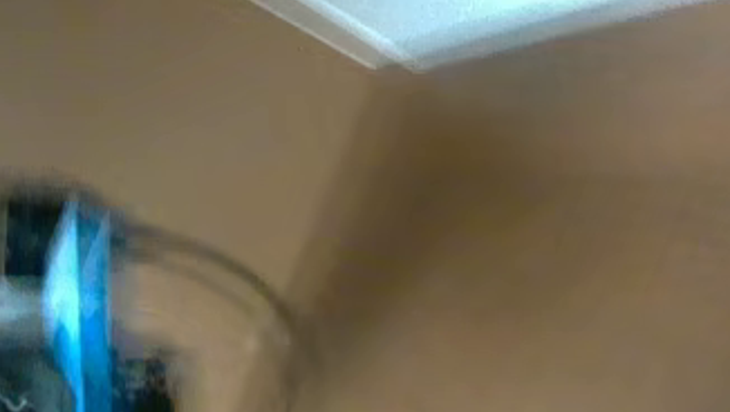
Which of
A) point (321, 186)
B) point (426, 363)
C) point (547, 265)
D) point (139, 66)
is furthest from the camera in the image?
point (321, 186)

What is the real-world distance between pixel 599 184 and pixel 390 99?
20.96 inches

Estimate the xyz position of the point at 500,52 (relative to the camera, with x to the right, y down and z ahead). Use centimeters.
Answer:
(14.6, -16.2, 79.1)

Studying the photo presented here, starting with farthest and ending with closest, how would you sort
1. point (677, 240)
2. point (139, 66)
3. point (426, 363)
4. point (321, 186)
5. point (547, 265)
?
point (321, 186)
point (139, 66)
point (426, 363)
point (547, 265)
point (677, 240)

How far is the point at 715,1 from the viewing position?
51.9cm

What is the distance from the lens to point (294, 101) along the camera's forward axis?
3.352 ft

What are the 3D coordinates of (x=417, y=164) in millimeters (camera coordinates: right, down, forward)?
(63, -47, 855)

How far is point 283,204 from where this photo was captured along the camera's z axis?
3.295 feet

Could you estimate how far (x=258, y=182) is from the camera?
99.5 cm

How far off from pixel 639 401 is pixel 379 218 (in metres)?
0.500

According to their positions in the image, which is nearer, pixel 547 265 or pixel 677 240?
pixel 677 240

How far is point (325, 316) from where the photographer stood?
2.952ft

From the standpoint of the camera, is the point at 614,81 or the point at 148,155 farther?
the point at 148,155

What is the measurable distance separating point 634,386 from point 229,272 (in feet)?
2.129

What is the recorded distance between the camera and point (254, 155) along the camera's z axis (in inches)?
39.21

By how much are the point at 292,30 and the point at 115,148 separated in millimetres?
285

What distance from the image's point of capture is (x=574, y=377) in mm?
469

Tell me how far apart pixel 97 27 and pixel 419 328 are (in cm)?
57.3

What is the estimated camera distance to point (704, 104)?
479 mm

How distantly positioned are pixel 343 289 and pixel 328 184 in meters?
0.195

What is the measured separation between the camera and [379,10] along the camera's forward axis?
0.937 meters

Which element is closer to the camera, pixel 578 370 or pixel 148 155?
pixel 578 370

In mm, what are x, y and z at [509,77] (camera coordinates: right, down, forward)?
(148, -130, 750)
